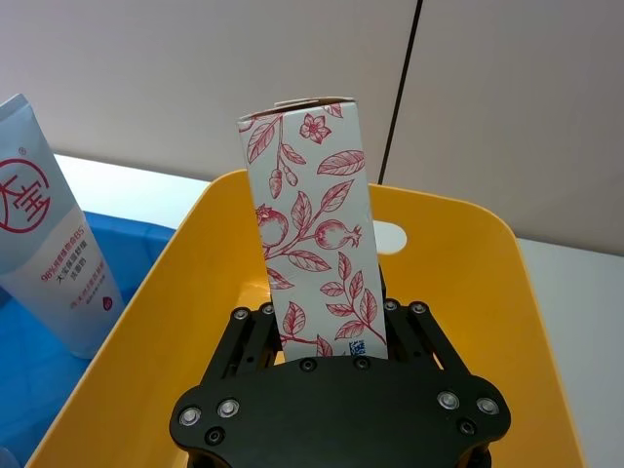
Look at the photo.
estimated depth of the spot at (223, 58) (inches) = 13.7
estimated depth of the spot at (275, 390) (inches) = 4.4
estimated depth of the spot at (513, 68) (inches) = 11.9
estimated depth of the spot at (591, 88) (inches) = 11.7
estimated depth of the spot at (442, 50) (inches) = 12.0
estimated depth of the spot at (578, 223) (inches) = 15.1
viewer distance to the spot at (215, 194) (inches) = 10.4
